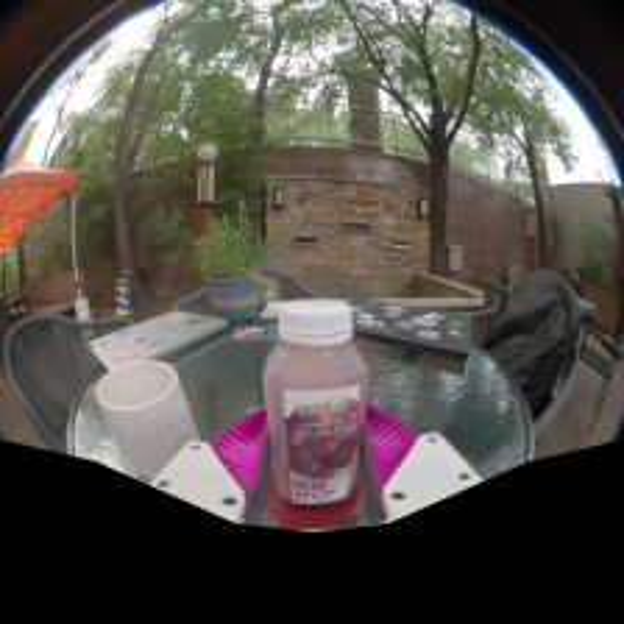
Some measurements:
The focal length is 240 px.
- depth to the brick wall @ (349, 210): 10.2 ft
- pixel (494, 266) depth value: 12.2 ft
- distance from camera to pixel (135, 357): 1.1 ft
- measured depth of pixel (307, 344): 0.4 ft
